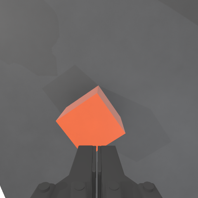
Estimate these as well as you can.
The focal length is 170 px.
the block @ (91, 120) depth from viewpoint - 6.8 in
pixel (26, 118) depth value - 9.0 in
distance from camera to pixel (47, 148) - 9.4 in
